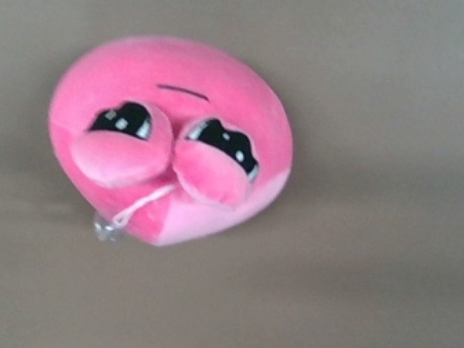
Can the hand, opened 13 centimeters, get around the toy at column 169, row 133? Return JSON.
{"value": false}
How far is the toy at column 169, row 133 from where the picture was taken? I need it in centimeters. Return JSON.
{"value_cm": 32.2}
